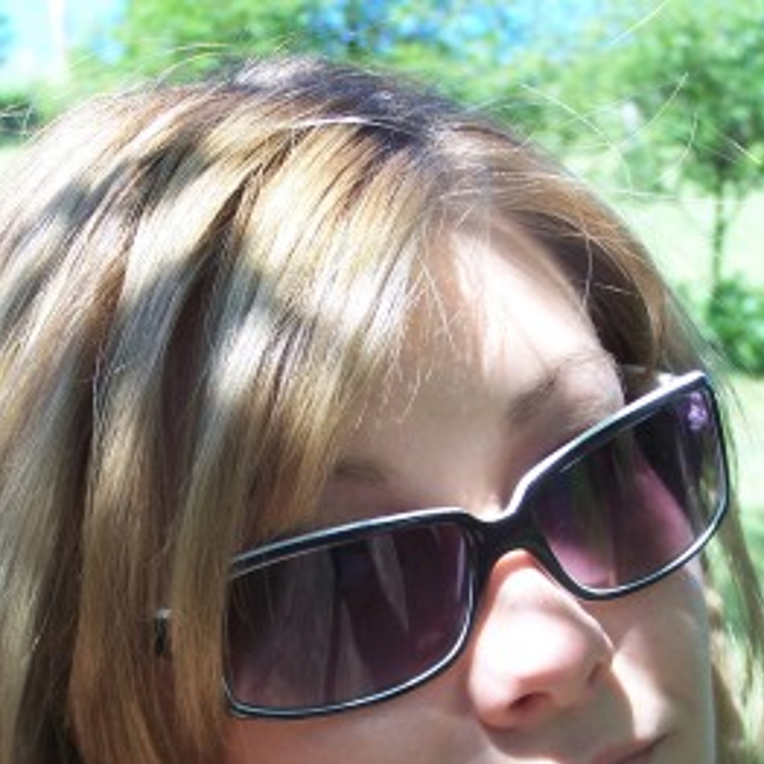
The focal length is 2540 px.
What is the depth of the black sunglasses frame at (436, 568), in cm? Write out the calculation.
Endpoints: (224, 664), (729, 453)
Actual span ≈ 13.8 cm
Span in pixels = √((729 − 224)² + (664 − 453)²) = 547 px
Depth = focal length × actual span / span in pixels = 2540 × 13.8 / 547 = 64.1 cm
